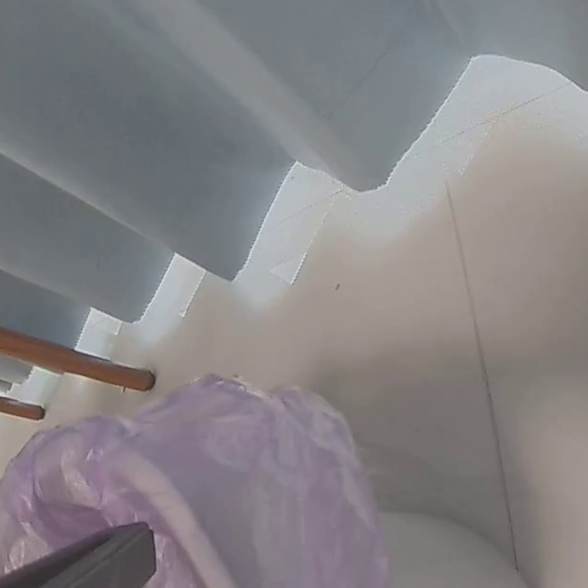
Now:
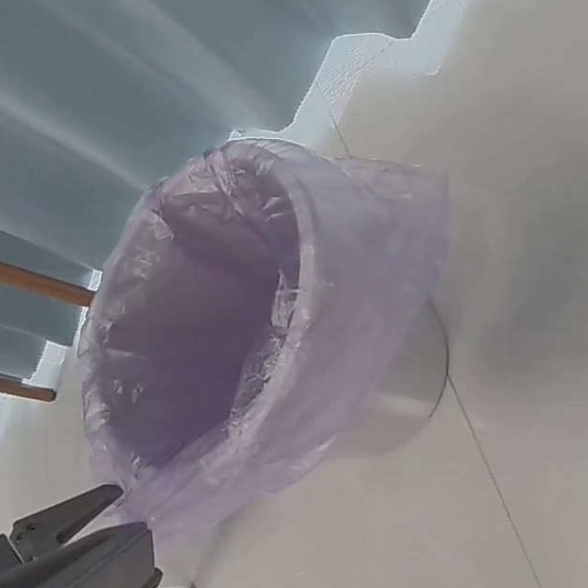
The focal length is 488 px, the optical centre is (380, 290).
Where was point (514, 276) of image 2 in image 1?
out of view
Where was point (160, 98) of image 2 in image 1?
[189, 110]
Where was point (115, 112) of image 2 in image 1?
[112, 129]
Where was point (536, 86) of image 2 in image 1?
out of view
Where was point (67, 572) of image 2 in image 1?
on the gripper
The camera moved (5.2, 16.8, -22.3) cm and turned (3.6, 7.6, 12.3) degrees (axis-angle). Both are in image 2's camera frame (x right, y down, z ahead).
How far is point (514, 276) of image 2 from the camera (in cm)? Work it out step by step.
Match in image 1: out of view, so can't triangulate
Depth by eye ≈ 44.5 cm
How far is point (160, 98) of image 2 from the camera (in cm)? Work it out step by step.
Match in image 1: (189, 110)
Lens distortion: too large to triangulate
Depth by eye ≈ 59.4 cm
